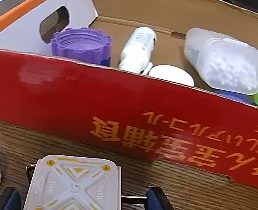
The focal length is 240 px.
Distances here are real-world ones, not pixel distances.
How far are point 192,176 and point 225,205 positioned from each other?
3.2 cm

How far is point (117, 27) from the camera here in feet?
1.030

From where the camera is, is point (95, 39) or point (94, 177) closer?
point (94, 177)

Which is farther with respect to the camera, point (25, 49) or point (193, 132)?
point (25, 49)

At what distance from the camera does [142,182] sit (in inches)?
5.75

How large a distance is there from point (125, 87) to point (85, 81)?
0.069 feet

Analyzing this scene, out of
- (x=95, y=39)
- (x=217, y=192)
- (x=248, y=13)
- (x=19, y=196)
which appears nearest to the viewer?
(x=19, y=196)

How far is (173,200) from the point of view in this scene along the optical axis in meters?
0.139

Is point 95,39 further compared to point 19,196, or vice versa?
point 95,39

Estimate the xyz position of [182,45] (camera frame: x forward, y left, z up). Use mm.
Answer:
(299, -72, 78)

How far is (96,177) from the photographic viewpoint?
0.103 metres

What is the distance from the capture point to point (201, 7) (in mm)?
288

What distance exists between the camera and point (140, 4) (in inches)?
11.99

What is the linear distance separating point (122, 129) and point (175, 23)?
0.225 m

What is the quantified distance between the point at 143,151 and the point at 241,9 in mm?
247

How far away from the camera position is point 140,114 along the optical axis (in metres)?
0.128

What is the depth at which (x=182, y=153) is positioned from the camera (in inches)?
5.65

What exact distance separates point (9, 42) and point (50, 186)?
0.119 metres

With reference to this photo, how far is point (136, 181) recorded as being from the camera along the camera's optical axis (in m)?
0.146

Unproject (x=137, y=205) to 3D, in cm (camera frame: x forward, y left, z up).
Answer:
(13.0, -0.7, -5.8)

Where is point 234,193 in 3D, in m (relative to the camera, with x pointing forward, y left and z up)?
(0.148, -0.078, -0.059)

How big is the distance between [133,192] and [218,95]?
0.077m

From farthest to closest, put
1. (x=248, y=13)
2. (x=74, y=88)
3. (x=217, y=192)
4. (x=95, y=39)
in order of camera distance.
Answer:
(x=248, y=13) > (x=95, y=39) > (x=217, y=192) > (x=74, y=88)
